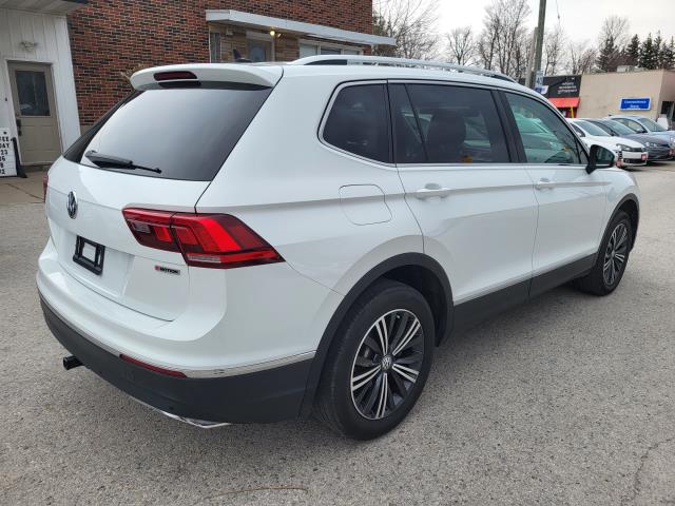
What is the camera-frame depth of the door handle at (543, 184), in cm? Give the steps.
Opposite edges: (534, 184), (555, 183)
Actual size parallel to the image plane ~ 12.0 cm
Size in the image = sqrt((555 - 534)**2 + (184 - 183)**2) = 21 px
Focal length ~ 510 px
Depth = focal length * actual size / size in the image = 510 * 12.0 / 21 = 291.4 cm
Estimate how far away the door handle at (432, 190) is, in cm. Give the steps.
Opposite edges: (413, 192), (451, 189)
Actual size parallel to the image plane ~ 16.4 cm
Size in the image = sqrt((451 - 413)**2 + (192 - 189)**2) = 38 px
Depth = focal length * actual size / size in the image = 510 * 16.4 / 38 = 220.1 cm
